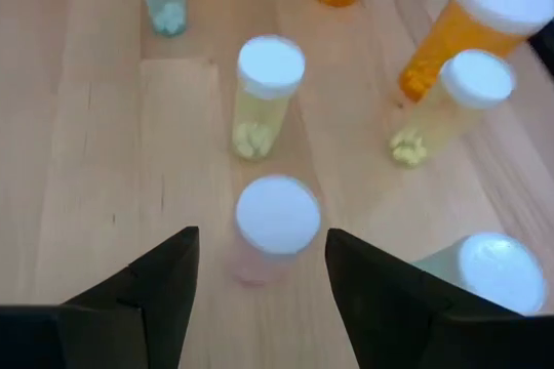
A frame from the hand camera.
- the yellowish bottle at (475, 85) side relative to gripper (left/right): right
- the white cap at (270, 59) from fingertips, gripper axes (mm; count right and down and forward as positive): [+4, -58, +44]
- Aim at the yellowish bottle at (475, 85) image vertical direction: up
